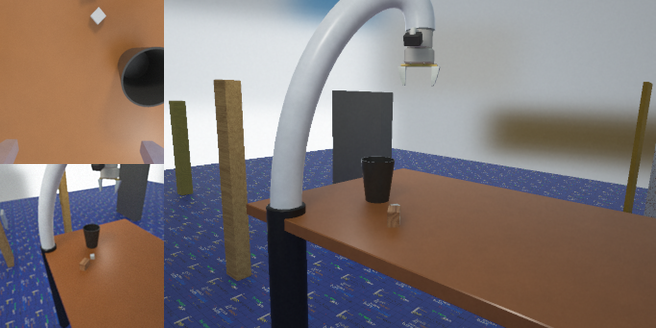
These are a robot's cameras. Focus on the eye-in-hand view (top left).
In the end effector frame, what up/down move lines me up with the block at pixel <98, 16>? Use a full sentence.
To bring the jaws onto the block at pixel <98, 16> vertically in the wrist view, the gripper should travel 5.7 centimeters up.
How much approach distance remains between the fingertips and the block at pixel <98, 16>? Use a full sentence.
Along the gripper's pointing direction, the block at pixel <98, 16> lies ahead of the fingertips by 29.3 centimeters.
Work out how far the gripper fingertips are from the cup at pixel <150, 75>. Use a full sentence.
The gap from the gripper tips to the cup at pixel <150, 75> is around 31.5 centimeters.
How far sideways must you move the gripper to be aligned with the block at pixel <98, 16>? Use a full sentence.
Centering the tool tip on the block at pixel <98, 16> calls for a sideways translation of 3.2 centimeters to the right.
